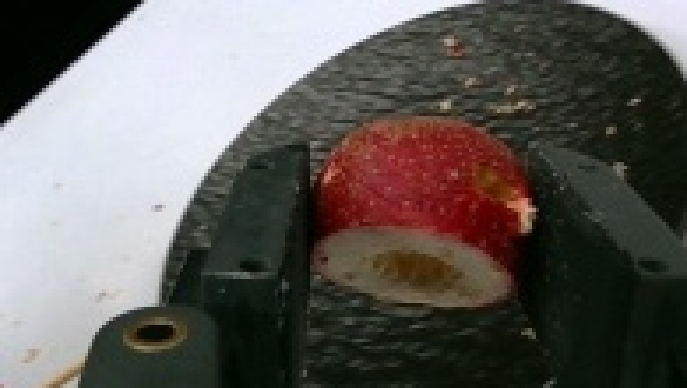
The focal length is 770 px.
* **the surface at x=674, y=365 camera distance:** 7.0 centimeters
* **the surface at x=664, y=308 camera distance:** 6.9 centimeters
* **the surface at x=347, y=368 camera distance:** 24.7 centimeters
* **the surface at x=428, y=149 camera distance:** 9.0 centimeters
* **the surface at x=142, y=171 camera distance:** 42.9 centimeters
* **the surface at x=156, y=181 camera distance:** 41.4 centimeters
* **the surface at x=431, y=40 depth (from camera):** 33.8 centimeters
* **point-to-point distance the surface at x=664, y=308–the surface at x=156, y=181:** 36.8 centimeters
